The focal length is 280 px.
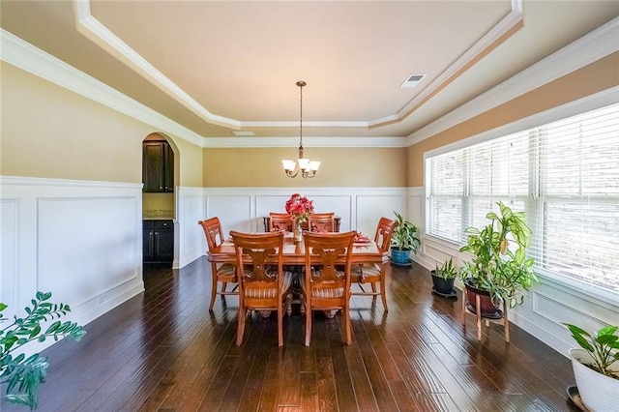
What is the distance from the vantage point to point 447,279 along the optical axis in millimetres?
3641

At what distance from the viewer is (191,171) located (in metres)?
5.47

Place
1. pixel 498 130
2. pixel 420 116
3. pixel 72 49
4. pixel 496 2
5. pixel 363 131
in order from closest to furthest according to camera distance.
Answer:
pixel 496 2 → pixel 72 49 → pixel 498 130 → pixel 420 116 → pixel 363 131

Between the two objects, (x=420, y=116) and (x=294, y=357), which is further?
(x=420, y=116)

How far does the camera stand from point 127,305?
133 inches

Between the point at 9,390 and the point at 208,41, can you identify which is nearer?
the point at 9,390

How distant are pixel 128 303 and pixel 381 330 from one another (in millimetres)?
3029

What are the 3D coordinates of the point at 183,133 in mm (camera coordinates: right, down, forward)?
(-2282, -1303, 5055)

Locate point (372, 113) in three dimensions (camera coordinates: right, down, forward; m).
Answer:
(1.04, -1.52, 4.59)

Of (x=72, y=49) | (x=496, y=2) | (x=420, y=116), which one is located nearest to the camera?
(x=496, y=2)

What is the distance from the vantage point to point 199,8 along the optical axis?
6.59 ft

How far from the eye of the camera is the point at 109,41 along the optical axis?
2.33 metres

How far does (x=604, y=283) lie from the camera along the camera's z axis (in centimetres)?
212

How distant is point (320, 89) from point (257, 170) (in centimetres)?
285

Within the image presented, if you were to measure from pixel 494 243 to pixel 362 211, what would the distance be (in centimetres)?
334

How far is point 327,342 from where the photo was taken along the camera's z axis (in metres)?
2.57

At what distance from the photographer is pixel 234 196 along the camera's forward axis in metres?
5.98

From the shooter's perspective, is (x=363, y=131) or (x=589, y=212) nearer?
(x=589, y=212)

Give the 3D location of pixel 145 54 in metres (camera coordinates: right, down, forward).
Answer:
(-1.55, -1.43, 2.64)

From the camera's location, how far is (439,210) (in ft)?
15.5

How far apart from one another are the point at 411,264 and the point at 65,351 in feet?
16.1

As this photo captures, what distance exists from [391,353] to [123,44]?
11.7 ft

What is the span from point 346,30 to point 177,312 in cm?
333
